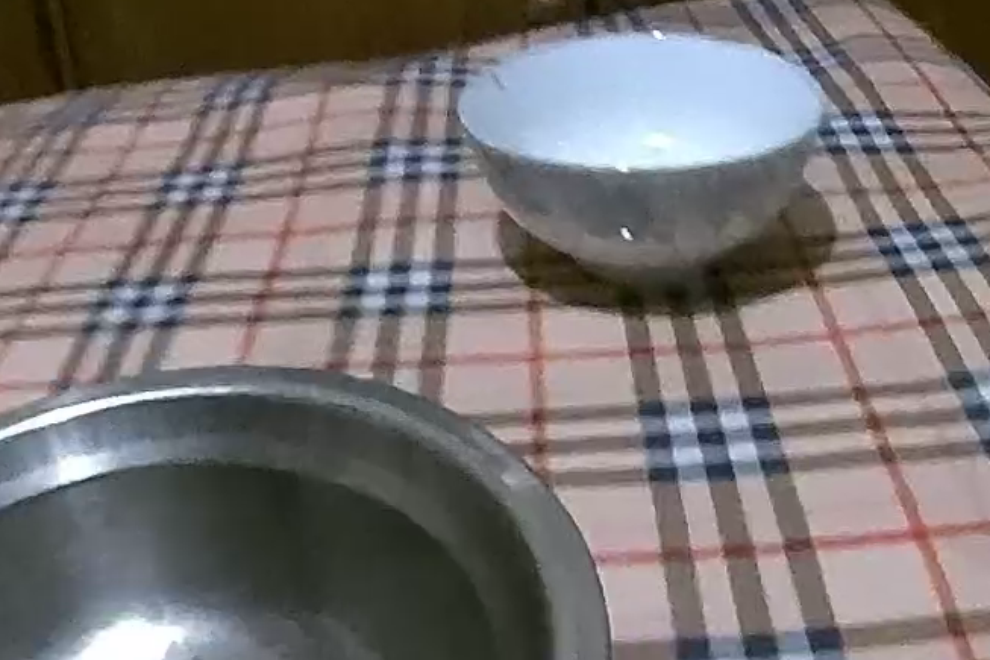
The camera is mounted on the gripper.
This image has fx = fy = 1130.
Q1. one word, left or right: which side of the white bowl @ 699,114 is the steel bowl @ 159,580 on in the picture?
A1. left

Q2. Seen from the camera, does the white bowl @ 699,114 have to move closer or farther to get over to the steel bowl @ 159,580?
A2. closer

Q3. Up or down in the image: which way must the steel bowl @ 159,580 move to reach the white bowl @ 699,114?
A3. up

